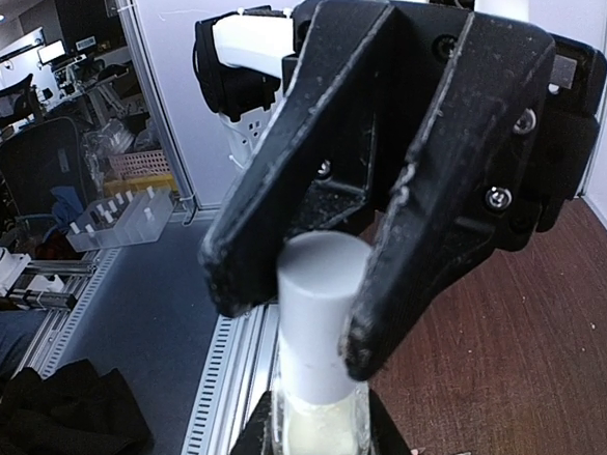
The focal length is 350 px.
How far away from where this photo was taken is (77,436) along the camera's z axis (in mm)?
369

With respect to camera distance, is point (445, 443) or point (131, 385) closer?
point (445, 443)

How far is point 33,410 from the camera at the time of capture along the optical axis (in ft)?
1.33

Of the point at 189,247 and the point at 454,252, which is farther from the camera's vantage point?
the point at 189,247

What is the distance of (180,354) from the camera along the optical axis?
547 mm

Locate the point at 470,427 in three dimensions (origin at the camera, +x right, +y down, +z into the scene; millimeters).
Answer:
(220, 269, 381)

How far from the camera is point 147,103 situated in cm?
69.3

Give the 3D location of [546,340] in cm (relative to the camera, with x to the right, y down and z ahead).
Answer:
(38.3, 18.2, 44.7)

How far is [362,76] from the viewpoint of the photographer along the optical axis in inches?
2.57

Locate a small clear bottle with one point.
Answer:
[320,434]

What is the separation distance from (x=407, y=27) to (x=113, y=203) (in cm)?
97.3

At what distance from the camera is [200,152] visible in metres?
0.79

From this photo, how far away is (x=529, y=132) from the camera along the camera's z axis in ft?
0.22

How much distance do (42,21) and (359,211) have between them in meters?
4.72

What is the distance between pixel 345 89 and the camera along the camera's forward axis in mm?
60

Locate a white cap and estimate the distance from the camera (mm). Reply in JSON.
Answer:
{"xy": [323, 305], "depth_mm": 47}

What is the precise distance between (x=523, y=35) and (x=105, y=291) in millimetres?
822

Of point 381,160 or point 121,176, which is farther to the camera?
point 121,176

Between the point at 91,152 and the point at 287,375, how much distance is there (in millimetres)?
1096
